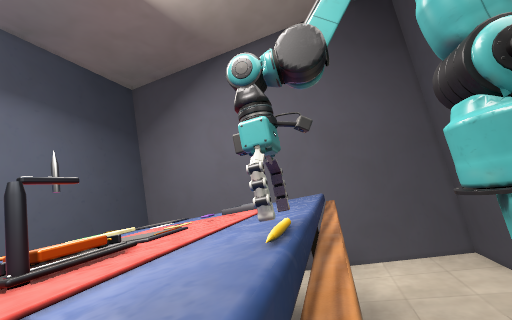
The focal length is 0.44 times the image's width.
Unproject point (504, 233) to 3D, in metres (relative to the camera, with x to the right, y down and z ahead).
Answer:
(1.713, 0.507, 1.617)

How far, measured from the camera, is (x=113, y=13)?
6.926 ft

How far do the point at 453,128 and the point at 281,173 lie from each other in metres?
0.276

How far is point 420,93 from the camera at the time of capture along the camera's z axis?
2.279 meters

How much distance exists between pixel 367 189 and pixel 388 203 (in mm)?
224

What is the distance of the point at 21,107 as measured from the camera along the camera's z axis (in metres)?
2.047

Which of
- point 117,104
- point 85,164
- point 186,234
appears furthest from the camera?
point 117,104

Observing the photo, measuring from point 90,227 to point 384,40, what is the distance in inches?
139.94

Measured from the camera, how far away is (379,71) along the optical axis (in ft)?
7.900

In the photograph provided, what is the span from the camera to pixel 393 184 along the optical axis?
2.278 m

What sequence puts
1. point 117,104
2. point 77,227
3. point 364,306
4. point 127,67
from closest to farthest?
point 364,306
point 77,227
point 127,67
point 117,104

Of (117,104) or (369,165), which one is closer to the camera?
(369,165)

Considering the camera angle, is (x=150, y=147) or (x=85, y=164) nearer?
(x=85, y=164)

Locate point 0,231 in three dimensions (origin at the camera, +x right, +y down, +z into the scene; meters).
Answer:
(-1.890, 0.529, 1.735)

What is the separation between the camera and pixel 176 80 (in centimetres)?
316.5

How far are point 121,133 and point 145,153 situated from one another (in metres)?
0.385

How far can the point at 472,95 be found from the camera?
0.327 m

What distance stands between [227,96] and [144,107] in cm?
126.9

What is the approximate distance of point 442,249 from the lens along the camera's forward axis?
2114 millimetres

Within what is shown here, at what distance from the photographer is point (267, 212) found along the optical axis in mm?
327

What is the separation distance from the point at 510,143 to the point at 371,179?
88.13 inches

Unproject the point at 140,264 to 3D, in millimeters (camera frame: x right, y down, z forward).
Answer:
(-166, 150, 337)
